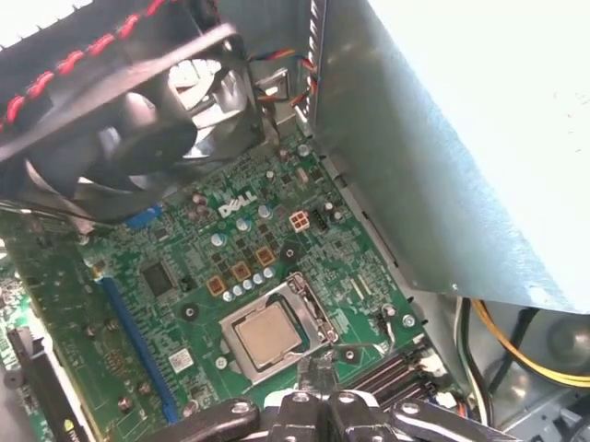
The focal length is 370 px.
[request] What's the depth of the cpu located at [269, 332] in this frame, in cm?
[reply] 22.8 centimetres
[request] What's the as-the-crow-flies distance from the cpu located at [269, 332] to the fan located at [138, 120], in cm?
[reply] 14.8 centimetres
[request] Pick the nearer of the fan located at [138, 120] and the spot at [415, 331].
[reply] the fan located at [138, 120]
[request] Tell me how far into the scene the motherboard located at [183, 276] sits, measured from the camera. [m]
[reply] 0.239 metres
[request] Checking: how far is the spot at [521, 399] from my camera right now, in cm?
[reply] 23.5 centimetres
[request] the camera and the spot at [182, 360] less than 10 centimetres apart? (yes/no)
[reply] no
